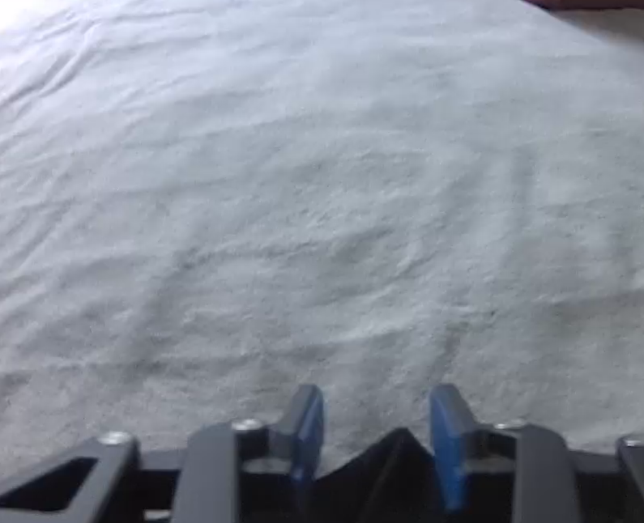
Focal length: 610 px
(1) Depth estimate for point (302, 358), please.
Solution: 19.2 cm
(2) Depth estimate for point (407, 237), please.
Solution: 24.2 cm
(3) Depth estimate for point (24, 3), please.
Solution: 78.5 cm
